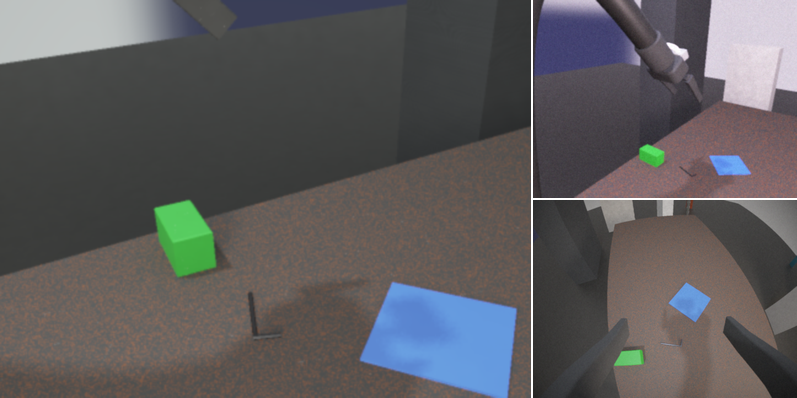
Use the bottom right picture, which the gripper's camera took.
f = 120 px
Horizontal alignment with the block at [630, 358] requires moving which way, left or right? Left.
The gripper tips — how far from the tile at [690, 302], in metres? 0.298 metres.
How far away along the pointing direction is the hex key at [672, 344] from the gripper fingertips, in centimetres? 18.4 centimetres.
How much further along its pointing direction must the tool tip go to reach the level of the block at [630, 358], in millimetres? 126 millimetres.
